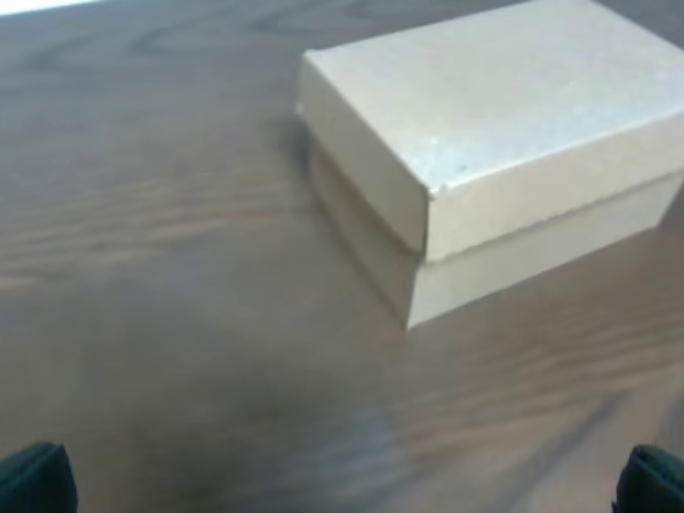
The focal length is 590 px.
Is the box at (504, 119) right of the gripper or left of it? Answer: I'm going with right.
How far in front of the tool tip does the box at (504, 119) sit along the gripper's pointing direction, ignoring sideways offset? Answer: 215 millimeters ahead.
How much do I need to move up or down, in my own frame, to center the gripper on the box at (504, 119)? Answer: Moving 12 millimeters up aligns it.
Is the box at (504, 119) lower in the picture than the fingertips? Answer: No.
